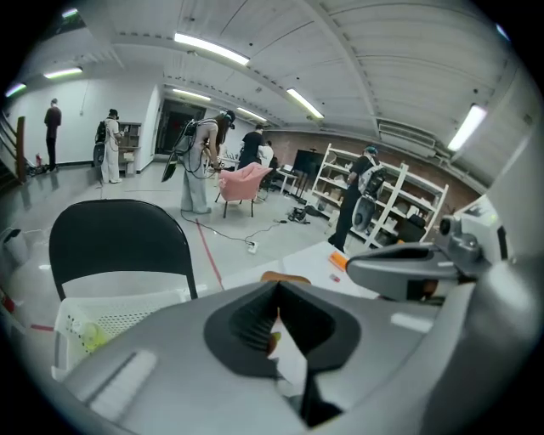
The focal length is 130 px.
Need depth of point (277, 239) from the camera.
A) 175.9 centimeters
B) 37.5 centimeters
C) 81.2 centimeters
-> A
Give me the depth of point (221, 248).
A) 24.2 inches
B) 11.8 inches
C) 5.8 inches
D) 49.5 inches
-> D
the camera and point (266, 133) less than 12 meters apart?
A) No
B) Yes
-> B
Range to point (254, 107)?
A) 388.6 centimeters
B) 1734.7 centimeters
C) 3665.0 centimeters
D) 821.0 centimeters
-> A
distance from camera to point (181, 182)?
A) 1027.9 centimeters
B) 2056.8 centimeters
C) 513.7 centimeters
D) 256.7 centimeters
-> D
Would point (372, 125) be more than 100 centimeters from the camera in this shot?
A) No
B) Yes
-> B
